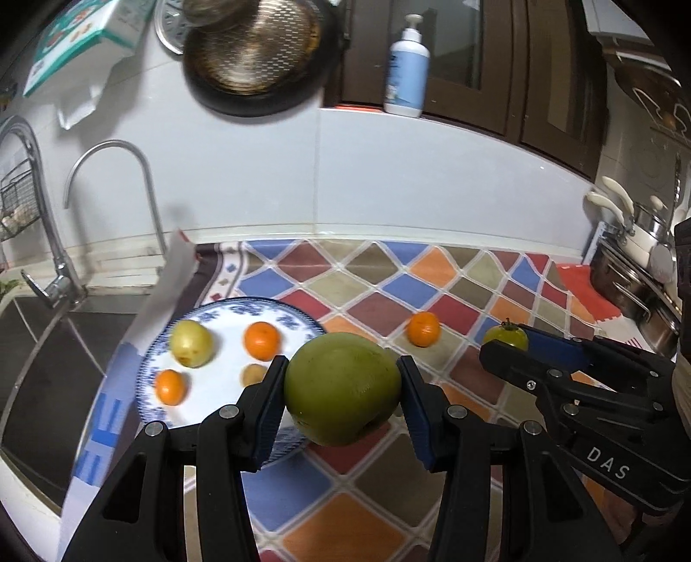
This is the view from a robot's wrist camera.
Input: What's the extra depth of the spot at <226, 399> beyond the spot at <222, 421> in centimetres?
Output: Approx. 15.1 cm.
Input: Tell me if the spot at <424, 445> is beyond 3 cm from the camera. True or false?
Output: True.
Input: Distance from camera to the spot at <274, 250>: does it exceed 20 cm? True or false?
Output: True.
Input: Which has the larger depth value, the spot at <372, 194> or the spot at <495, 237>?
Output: The spot at <495, 237>.
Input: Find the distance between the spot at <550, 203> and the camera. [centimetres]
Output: Approx. 42.0 cm.
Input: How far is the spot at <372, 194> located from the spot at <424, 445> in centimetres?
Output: Approx. 38.4 cm.
